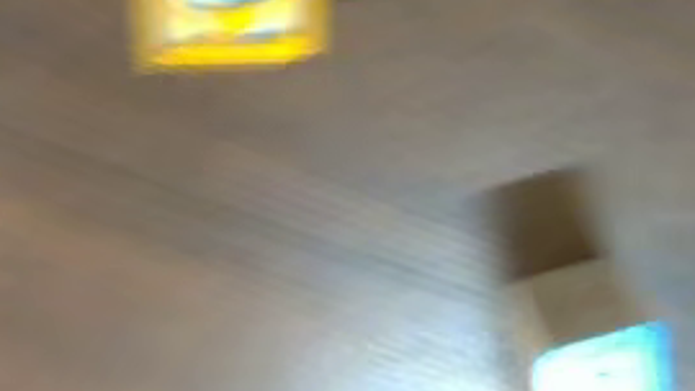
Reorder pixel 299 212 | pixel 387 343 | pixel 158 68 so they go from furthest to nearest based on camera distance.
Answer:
pixel 387 343 → pixel 299 212 → pixel 158 68

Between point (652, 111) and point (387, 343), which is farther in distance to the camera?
point (387, 343)

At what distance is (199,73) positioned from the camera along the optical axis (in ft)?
0.639

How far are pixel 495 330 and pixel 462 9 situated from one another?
0.313 feet

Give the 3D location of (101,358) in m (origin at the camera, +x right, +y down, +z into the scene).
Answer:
(-0.066, 0.044, 0.230)

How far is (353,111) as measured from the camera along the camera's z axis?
0.667 ft

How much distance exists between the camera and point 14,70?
19.0 centimetres

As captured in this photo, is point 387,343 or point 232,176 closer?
point 232,176

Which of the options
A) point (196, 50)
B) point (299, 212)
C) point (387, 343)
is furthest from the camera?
point (387, 343)

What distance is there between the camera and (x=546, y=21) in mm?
198

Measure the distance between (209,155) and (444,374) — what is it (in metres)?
0.096

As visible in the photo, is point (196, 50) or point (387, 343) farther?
point (387, 343)

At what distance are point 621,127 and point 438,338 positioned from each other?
7.7 cm

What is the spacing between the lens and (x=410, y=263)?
0.226 metres

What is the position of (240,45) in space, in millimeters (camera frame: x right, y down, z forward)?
(-20, -29, 161)

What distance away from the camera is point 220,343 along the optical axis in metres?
0.232

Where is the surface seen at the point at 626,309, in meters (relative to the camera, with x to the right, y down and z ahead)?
(0.071, 0.029, 0.212)

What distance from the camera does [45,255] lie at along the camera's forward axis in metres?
0.213

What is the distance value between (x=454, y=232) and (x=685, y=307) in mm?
77

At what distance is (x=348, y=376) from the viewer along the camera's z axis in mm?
242

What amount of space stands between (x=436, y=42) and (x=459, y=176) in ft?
0.121

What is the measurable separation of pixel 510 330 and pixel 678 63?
0.087 metres

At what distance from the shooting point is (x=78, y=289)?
21.9 centimetres
